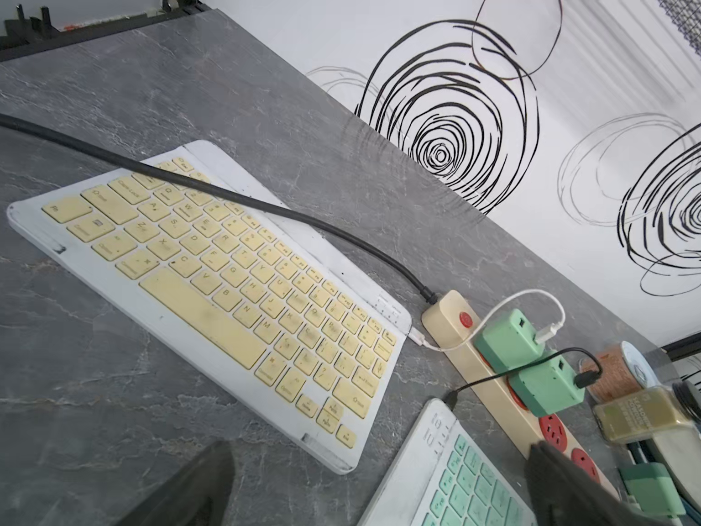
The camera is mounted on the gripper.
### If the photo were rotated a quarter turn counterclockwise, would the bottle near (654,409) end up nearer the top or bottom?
Top

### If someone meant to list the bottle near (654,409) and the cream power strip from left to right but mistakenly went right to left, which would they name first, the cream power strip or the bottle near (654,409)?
The bottle

